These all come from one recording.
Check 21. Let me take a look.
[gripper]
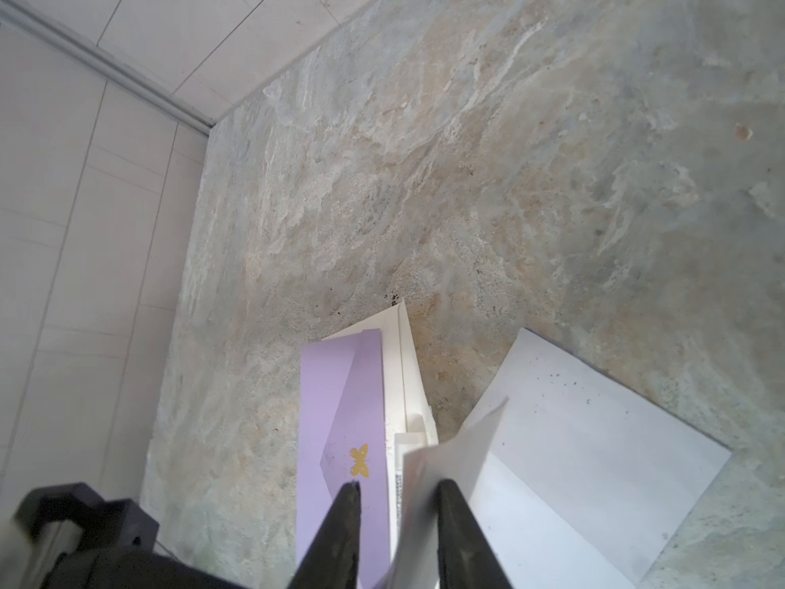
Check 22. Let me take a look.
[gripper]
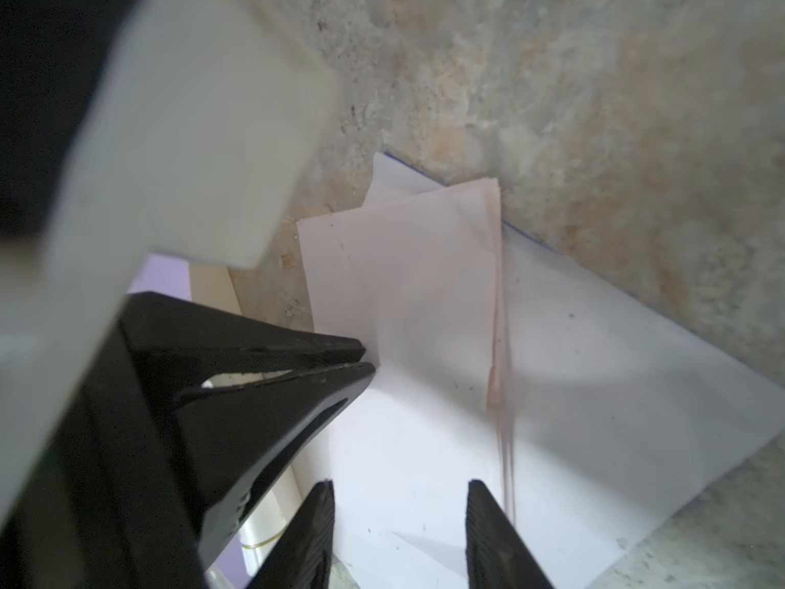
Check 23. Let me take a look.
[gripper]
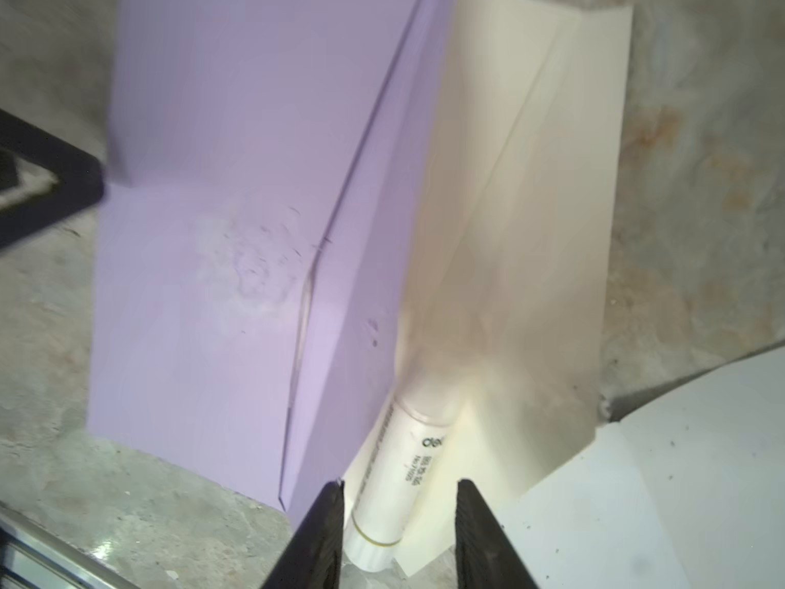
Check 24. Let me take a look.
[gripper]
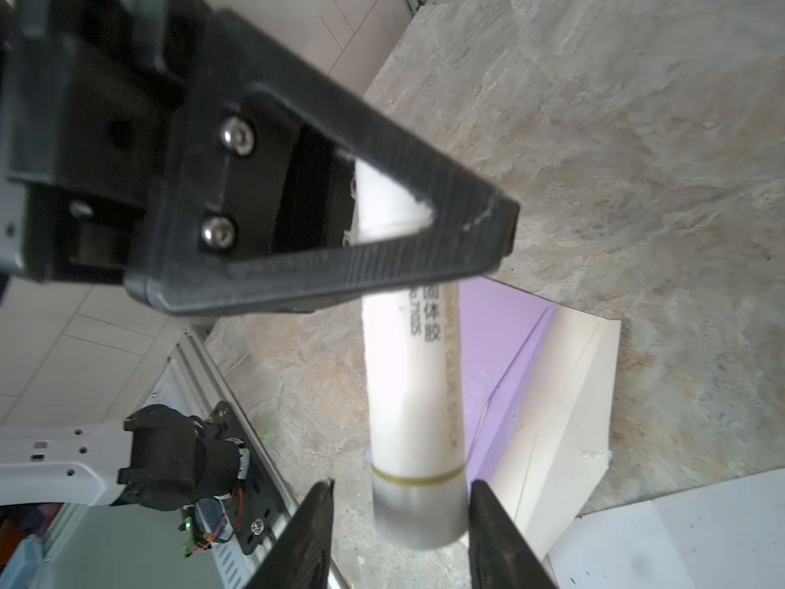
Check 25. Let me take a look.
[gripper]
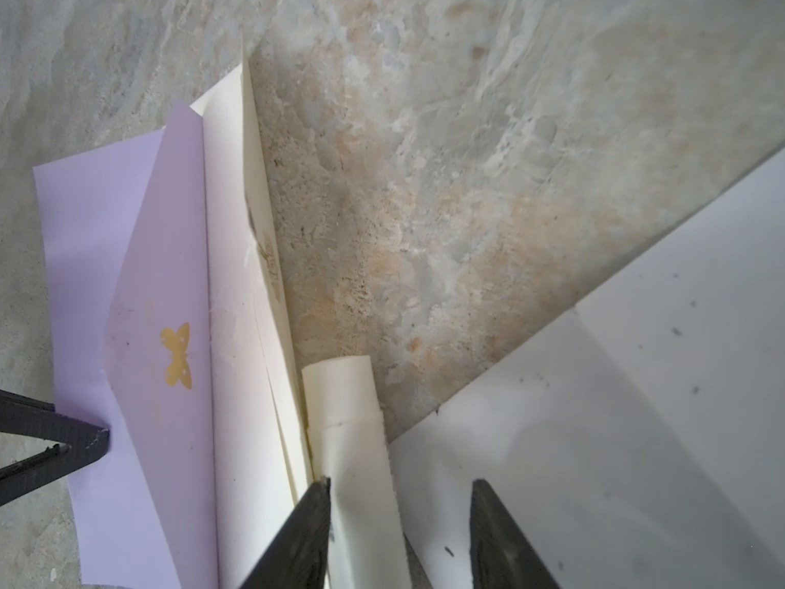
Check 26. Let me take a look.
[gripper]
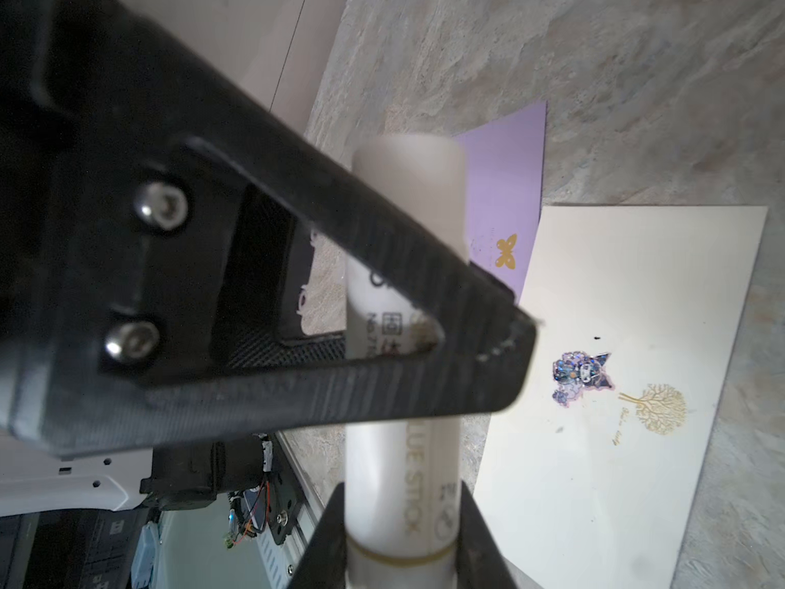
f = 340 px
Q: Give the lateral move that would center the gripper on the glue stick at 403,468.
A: Right by 3 mm
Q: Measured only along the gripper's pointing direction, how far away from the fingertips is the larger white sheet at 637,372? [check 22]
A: 10 mm
